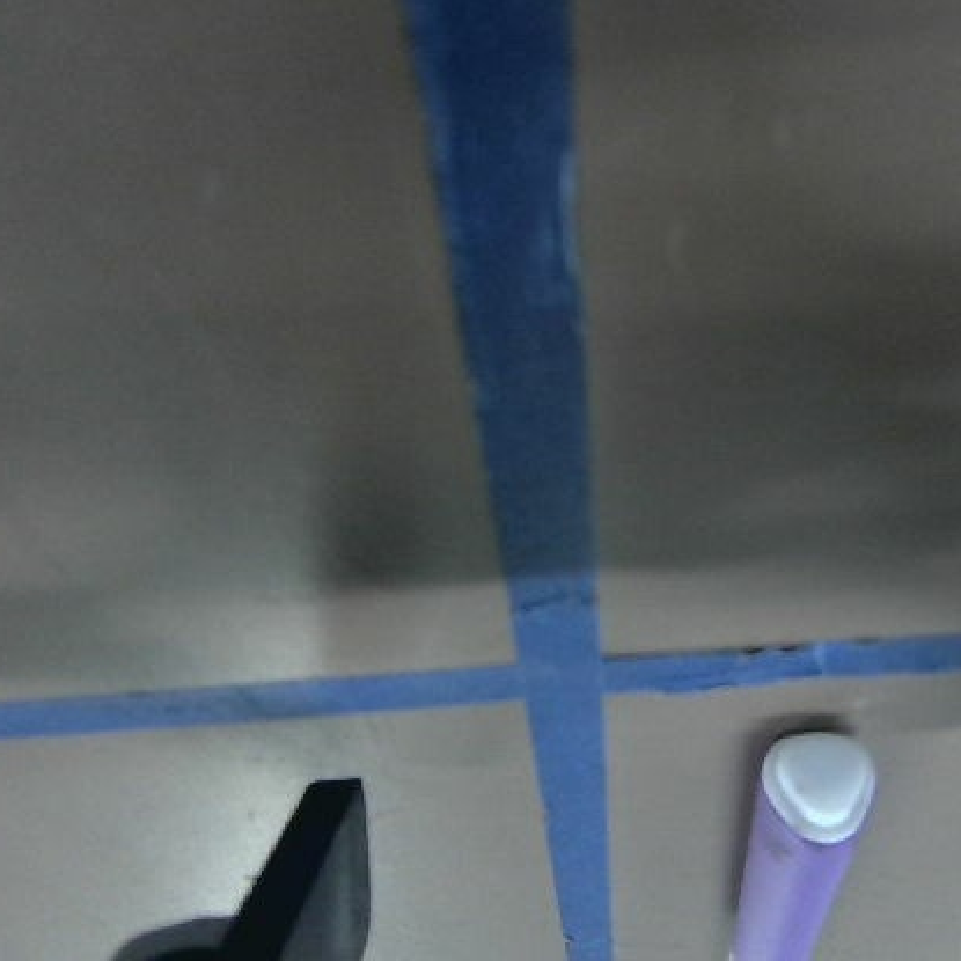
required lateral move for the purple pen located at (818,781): Right.
